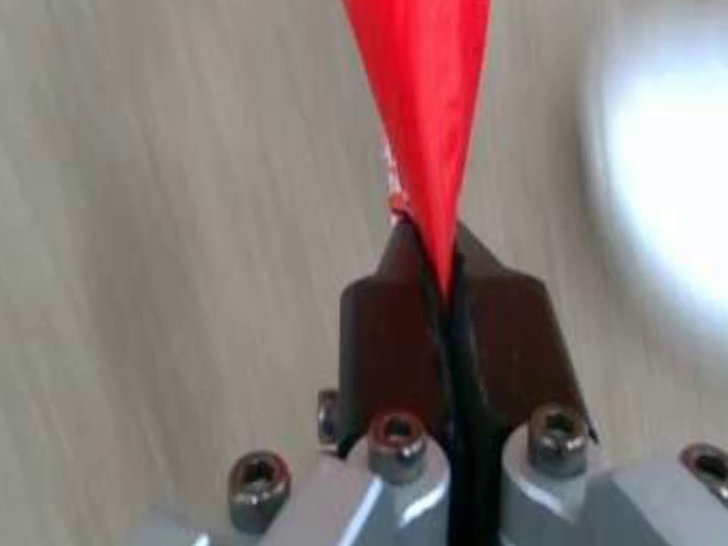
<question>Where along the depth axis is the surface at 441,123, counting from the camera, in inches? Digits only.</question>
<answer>4.9</answer>
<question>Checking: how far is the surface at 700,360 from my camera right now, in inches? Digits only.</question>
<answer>11.7</answer>
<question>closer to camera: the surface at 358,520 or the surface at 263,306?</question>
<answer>surface at 358,520</answer>
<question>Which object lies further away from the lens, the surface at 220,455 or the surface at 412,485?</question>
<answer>surface at 220,455</answer>
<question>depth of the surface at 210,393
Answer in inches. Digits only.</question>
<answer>10.7</answer>
